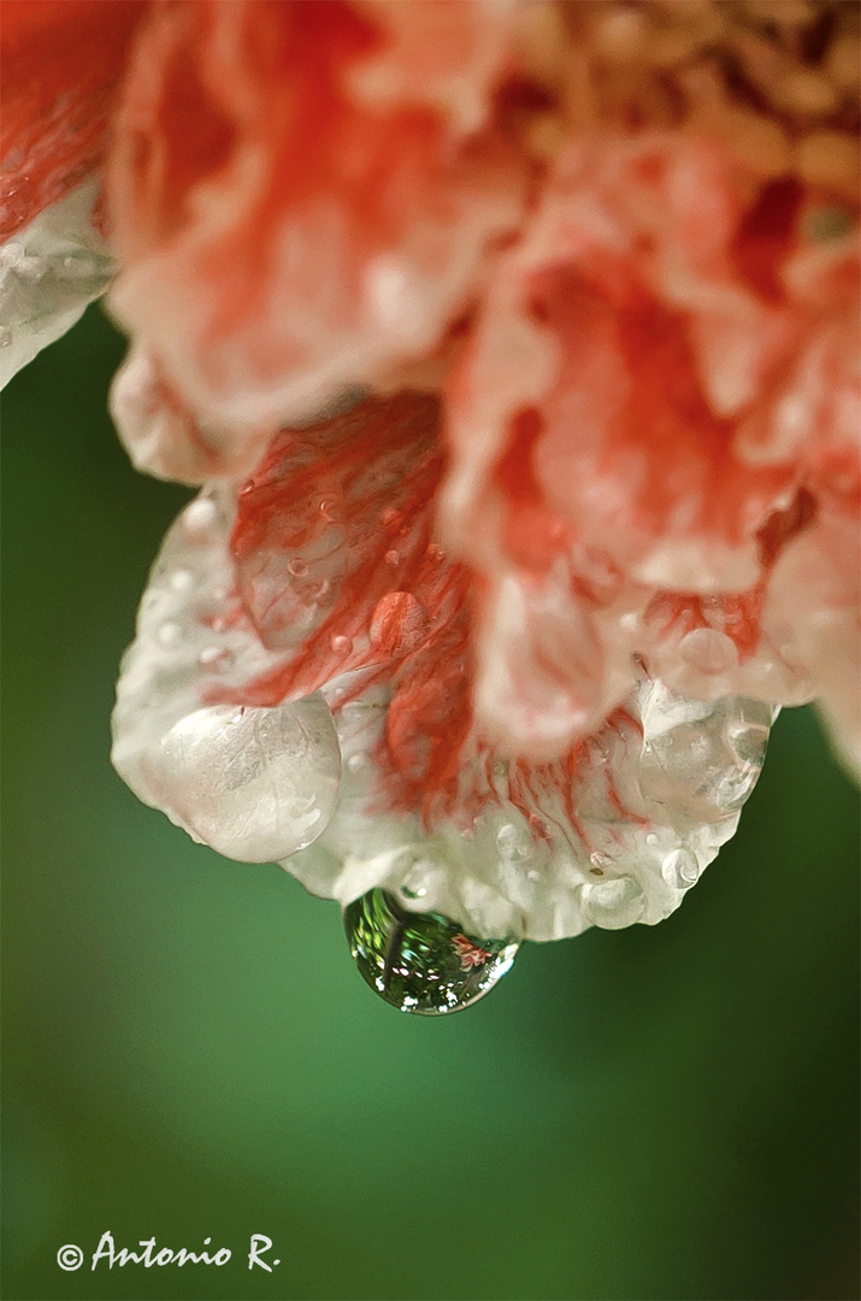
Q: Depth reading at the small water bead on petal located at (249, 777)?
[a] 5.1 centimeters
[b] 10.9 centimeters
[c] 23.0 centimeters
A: a
